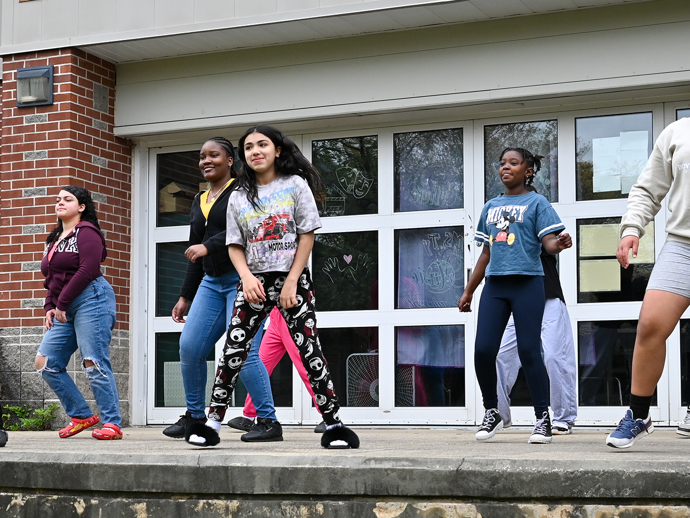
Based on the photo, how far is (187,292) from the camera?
21.7 ft

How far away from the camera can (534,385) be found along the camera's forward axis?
618 cm

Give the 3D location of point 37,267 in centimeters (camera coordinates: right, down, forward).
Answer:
(-259, 7, 968)

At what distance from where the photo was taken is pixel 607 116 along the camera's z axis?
8879 millimetres

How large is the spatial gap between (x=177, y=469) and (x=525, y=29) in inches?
210

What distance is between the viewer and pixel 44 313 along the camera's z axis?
9.61m

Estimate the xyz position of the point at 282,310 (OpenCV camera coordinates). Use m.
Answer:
(-0.28, 0.23, 5.18)

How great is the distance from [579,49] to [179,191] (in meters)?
3.72

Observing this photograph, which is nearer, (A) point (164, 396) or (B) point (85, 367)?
(B) point (85, 367)

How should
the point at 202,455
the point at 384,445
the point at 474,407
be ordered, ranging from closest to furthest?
the point at 202,455, the point at 384,445, the point at 474,407

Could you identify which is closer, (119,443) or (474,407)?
(119,443)

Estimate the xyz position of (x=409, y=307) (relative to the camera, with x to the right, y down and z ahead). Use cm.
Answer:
(52, 39, 940)

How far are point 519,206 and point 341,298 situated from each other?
11.4ft

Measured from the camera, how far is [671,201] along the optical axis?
472 cm

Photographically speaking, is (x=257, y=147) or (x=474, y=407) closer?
(x=257, y=147)

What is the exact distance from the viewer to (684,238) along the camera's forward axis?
184 inches

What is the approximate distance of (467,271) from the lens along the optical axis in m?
9.12

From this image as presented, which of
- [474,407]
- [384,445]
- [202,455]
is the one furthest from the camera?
[474,407]

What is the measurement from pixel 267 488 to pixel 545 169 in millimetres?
5189

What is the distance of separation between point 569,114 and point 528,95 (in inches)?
16.8

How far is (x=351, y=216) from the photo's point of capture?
9.63m

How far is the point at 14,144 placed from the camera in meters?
9.84

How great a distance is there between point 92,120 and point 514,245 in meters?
4.99
